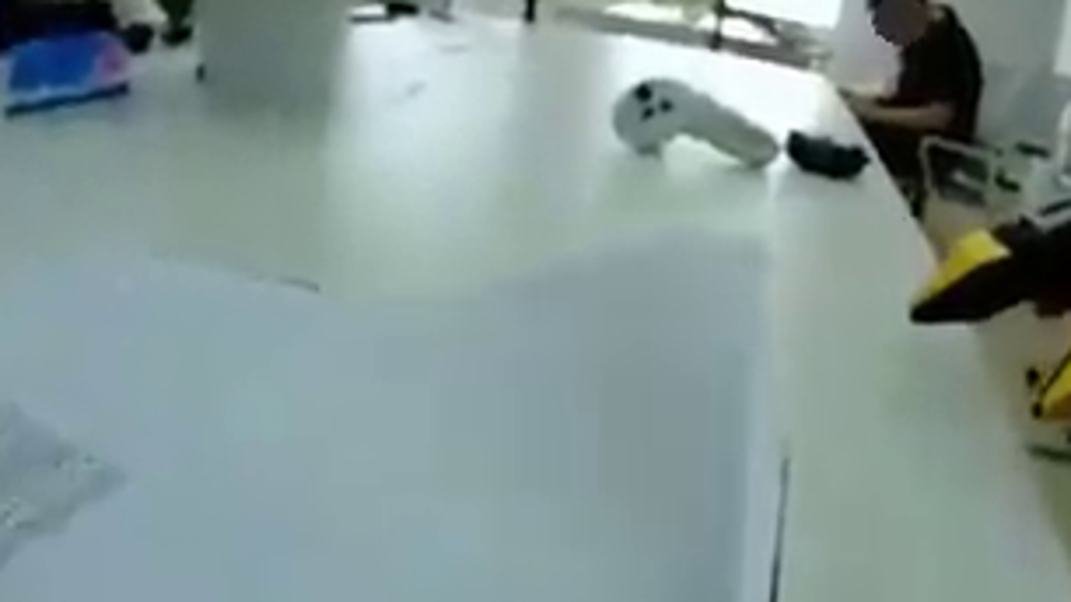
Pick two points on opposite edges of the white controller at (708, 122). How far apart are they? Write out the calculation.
Physical size ≈ 11.8 cm
Endpoints: (613, 110), (763, 129)
Size in pixels = √((763 − 613)² + (129 − 110)²) = 151 px
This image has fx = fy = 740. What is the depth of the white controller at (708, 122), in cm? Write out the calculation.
Depth = focal length × physical size / size in pixels = 740 × 11.8 / 151 = 57.8 cm
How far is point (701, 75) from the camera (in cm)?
110.4
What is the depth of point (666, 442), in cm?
21.3
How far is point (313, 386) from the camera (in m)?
0.21
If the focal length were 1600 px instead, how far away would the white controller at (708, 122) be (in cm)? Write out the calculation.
Depth = focal length × physical size / size in pixels = 1600 × 11.8 / 151 = 125.0 cm
